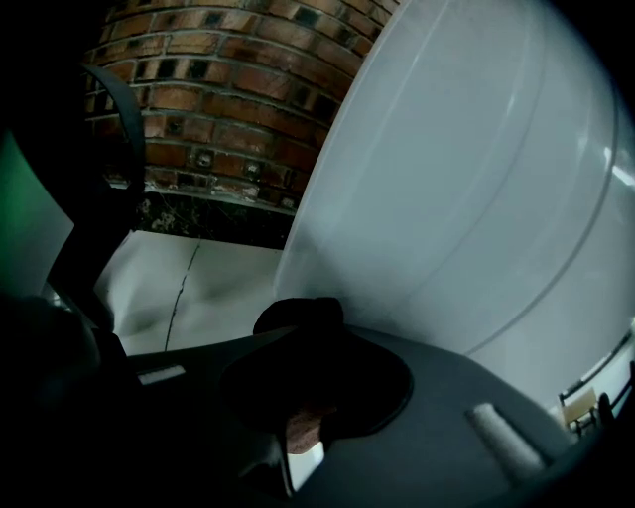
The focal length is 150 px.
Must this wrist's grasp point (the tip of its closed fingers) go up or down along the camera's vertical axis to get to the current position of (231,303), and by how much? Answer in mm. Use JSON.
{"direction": "down", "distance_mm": 51}

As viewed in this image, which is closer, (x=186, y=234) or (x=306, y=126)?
(x=306, y=126)

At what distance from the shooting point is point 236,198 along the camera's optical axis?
320 millimetres

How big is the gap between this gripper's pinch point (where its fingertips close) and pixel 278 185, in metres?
0.323

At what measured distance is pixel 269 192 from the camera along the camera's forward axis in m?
0.342

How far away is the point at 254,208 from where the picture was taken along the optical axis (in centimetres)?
34.0

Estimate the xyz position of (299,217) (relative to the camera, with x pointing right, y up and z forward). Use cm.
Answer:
(-3.2, 4.9, 22.2)

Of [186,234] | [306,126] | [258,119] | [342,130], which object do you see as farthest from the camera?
[186,234]

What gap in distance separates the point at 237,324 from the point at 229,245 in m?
0.220

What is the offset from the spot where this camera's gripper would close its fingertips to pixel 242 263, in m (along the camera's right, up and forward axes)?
(-0.185, 0.020, 0.240)

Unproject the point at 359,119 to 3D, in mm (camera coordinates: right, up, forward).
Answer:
(38, 125, 114)

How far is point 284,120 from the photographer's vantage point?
0.246m

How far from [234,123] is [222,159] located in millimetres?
79

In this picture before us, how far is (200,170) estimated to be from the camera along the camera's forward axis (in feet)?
0.835

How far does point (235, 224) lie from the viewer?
13.74 inches

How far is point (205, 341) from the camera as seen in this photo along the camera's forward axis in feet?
0.616

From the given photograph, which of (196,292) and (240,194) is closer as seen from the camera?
(196,292)

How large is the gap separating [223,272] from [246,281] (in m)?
0.057

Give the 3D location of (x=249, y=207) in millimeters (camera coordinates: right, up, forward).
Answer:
(-169, 102, 334)

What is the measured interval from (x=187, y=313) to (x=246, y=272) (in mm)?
155

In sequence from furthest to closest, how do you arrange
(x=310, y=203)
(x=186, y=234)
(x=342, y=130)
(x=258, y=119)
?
1. (x=186, y=234)
2. (x=258, y=119)
3. (x=310, y=203)
4. (x=342, y=130)

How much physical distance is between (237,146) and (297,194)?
0.177m

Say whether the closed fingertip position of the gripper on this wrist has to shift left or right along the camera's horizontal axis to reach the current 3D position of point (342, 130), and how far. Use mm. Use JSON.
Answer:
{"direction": "right", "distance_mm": 32}

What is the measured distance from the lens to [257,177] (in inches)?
12.14

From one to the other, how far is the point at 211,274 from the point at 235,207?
163mm

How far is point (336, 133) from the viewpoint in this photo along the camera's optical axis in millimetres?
149
